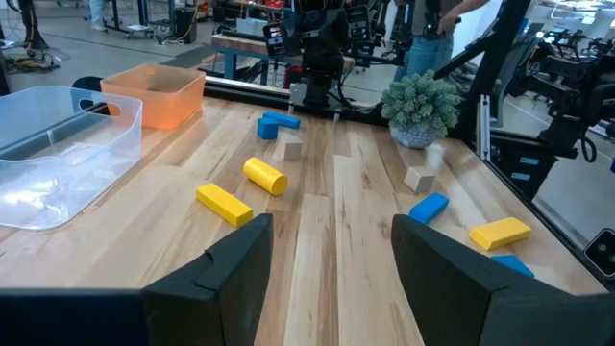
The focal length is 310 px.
1. In this picture, how far from the camera is the yellow block at [504, 231]? Roughly is fine. Answer in a sentence.
The estimated depth of the yellow block at [504, 231] from the camera is 40 centimetres.
2. from the fingertips, is the tan block at [419, 179] under 20 centimetres away
Yes or no?
no
3. Need to align with the yellow block at [504, 231]: what's my horizontal and vertical correction? Roughly is fine. Answer in a sentence.
Aiming the tool tip at the yellow block at [504, 231] without moving forward requires 24 centimetres right and 15 centimetres down.
